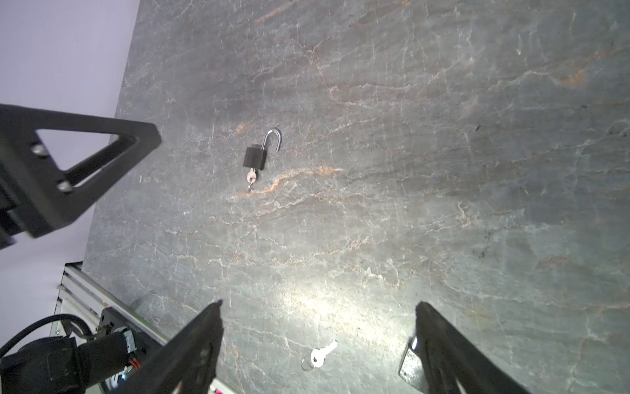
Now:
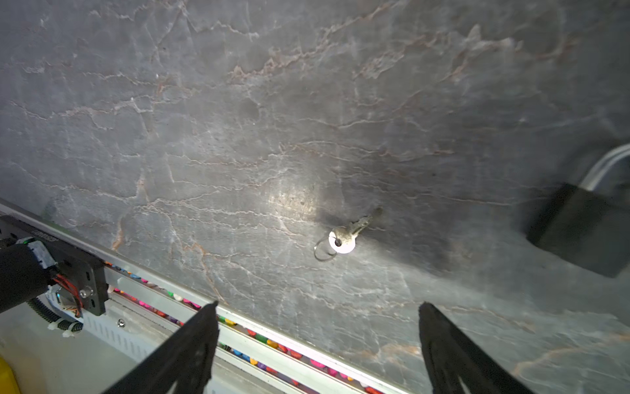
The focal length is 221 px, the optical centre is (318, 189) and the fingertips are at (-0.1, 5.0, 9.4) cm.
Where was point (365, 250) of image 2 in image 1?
[329, 366]
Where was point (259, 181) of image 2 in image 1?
[277, 315]
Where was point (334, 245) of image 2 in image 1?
[313, 360]
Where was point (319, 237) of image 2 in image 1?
[305, 355]
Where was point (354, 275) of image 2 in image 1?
[323, 383]
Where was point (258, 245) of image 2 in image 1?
[271, 355]
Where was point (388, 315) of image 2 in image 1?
out of view
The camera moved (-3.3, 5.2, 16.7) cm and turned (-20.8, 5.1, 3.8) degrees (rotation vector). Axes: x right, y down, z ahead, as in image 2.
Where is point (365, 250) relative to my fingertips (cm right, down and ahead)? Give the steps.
In image 1: (329, 366)
Lens distortion: small
Without the rotation = (329, 366) rotated by (20.8, -5.1, -3.8) degrees = (316, 260)
Parallax in x = 316 − 365 = -49 px
Pixels from centre = 316 − 318 = -2 px
Depth = (focal length × move right − pixels from centre × move ahead) ÷ parallax = (221 × (-3.3) − (-2) × 16.7) ÷ (-49) = (-729.3 − (-33.4)) ÷ (-49) = -695.9 ÷ (-49) = 14.2 cm
Right of the camera ≈ 3.0 cm
Down from the camera ≈ 3.6 cm
Offset = (right, down, depth) − fingertips = (3.0, 3.6, 14.2) − (-0.1, 5.0, 9.4) = (3.1, -1.4, 4.8) cm
Would closing now pinch that exact spot? no
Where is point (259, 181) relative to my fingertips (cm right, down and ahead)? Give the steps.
In image 1: (277, 315)
Lens distortion: small, but non-square pixels can throw off triangulation
Estimated depth ≈ 15.2 cm
Right of the camera = (x − centre x) × depth ÷ focal length = (259 − 318) × 15.2 ÷ 221 = -4.1 cm
Down from the camera = (y − centre y) × depth ÷ focal length = (181 − 189) × 15.2 ÷ 221 = -0.6 cm
Offset = (right, down, depth) − fingertips = (-4.1, -0.6, 15.2) − (-0.1, 5.0, 9.4) = (-4.0, -5.6, 5.8) cm
Would closing now pinch that exact spot? no
